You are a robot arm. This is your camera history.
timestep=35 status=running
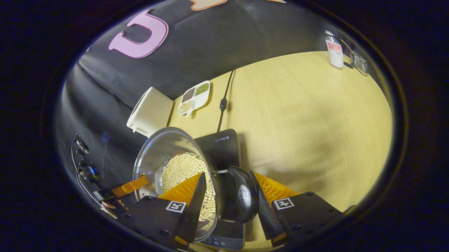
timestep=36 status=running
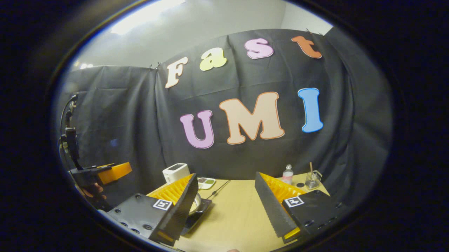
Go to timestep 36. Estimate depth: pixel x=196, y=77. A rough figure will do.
I'd estimate 770 mm.

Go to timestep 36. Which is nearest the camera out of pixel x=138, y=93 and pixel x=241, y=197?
Pixel x=241, y=197.

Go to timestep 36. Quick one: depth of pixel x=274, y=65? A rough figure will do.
The depth is 581 mm.

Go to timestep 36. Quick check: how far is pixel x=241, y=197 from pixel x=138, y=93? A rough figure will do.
roughly 1395 mm

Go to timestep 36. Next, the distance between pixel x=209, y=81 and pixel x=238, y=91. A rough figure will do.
Roughly 244 mm in a straight line.

